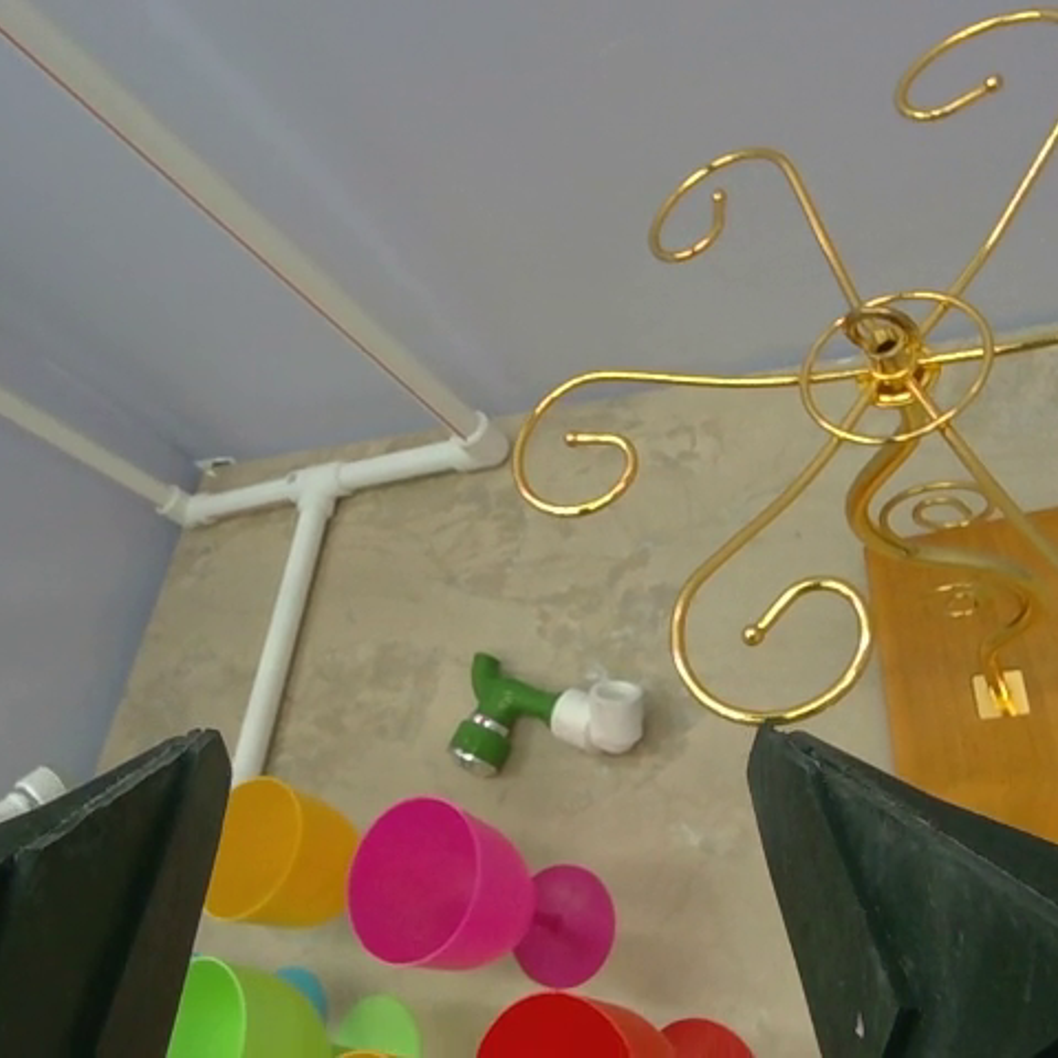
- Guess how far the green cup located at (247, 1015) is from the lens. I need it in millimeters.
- 501 millimeters.
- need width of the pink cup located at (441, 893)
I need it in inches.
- 3.8 inches.
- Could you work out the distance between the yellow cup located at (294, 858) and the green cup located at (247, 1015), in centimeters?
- 8.2 centimeters.
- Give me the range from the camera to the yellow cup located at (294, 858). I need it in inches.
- 21.3 inches.
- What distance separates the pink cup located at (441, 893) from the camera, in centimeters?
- 55.1 centimeters.
